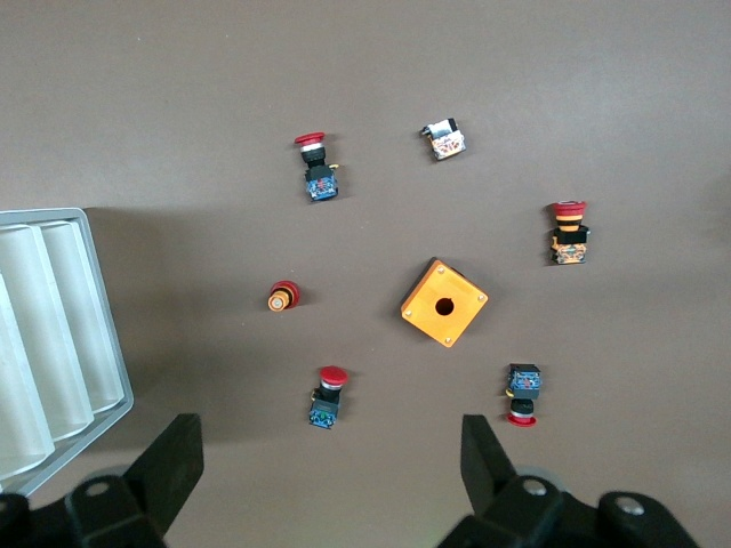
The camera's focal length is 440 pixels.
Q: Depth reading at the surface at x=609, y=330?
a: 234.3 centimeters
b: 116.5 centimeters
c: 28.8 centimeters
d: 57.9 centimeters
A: d
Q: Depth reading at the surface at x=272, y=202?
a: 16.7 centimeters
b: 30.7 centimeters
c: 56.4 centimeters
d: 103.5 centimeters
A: c
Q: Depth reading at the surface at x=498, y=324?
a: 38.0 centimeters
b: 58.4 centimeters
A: b
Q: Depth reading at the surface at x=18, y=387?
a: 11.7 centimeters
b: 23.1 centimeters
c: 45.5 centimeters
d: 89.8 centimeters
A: c
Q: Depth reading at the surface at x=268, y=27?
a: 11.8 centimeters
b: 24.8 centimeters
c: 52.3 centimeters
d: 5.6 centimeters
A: c
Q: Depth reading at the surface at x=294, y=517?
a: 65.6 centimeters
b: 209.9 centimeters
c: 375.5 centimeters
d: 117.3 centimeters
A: a
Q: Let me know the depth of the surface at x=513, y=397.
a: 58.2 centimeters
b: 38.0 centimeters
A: a
